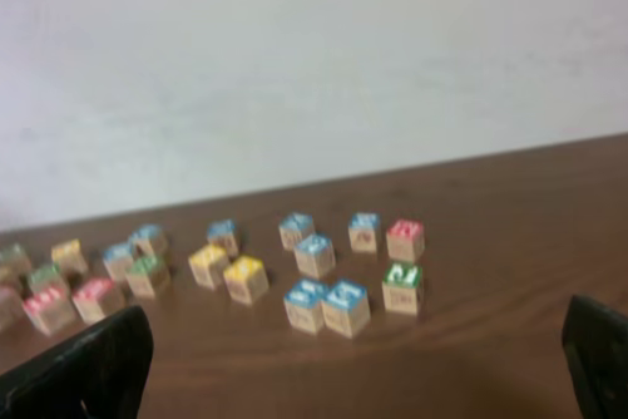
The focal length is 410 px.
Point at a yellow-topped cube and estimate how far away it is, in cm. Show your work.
Position in the image: (245, 279)
Edge pixels: (229, 294), (263, 266)
Apparent size = √((263 − 229)² + (294 − 266)²) = 44 px
Actual size ≈ 4.5 cm
Distance = focal length × actual size ÷ apparent size = 410 × 4.5 ÷ 44 = 41.9 cm
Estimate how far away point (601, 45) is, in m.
0.580
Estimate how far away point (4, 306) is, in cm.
41.7
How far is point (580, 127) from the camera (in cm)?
63.1
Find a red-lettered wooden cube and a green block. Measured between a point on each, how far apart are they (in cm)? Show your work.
Red-lettered wooden cube: at (406, 232), depth ≈ 41.7 cm
Green block: at (404, 275), depth ≈ 35.8 cm
Offset across the image ≈ 3.3 cm
Depth offset = 41.7 − 35.8 = 5.9 cm
Total distance = √(offset across the image² + depth offset²) = √(3.3² + 5.9²) = 6.8 cm
